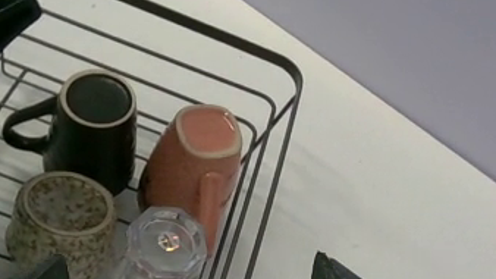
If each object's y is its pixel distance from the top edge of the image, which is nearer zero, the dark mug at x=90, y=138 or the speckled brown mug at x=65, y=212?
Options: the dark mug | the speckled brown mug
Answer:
the dark mug
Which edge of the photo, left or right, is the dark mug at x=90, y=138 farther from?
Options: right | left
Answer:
right
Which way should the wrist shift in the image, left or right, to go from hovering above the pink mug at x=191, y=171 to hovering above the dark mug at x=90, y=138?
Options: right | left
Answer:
left
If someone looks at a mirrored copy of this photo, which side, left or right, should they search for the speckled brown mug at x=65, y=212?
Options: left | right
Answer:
right
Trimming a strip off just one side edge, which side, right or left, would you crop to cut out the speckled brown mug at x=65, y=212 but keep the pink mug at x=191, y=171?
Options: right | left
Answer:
left
